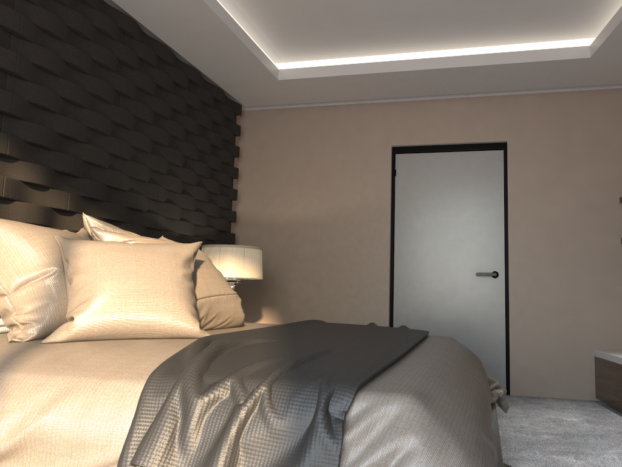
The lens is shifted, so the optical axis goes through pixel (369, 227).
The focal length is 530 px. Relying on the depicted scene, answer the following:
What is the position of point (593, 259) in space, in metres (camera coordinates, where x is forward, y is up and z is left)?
(4.27, -0.25, -1.78)

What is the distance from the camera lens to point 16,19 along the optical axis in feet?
8.35

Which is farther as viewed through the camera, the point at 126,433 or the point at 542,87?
the point at 542,87

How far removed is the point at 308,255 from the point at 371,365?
3.42 metres

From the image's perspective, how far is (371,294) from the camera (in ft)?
15.2

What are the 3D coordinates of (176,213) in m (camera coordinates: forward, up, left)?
(3.87, 0.10, 1.40)

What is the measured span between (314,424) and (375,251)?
137 inches

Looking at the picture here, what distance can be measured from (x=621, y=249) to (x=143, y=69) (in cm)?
377

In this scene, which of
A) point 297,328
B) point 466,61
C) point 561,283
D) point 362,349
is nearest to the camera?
point 362,349

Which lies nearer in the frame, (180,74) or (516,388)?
(180,74)

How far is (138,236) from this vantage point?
7.36 feet

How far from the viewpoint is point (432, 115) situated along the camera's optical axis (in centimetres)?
470

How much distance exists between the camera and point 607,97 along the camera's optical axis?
4.40m

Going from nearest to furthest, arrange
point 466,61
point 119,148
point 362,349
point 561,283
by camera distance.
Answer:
point 362,349 → point 119,148 → point 466,61 → point 561,283

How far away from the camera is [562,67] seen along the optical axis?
4.01m

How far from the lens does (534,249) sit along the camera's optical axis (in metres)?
4.38

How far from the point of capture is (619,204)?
4.27 meters

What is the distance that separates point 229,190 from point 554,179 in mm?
2788

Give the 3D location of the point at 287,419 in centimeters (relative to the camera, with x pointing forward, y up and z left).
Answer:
(122, -44, 19)

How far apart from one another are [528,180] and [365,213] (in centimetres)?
141

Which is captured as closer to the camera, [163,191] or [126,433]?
[126,433]

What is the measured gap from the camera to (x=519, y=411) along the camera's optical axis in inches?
146

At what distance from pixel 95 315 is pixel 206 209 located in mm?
2673
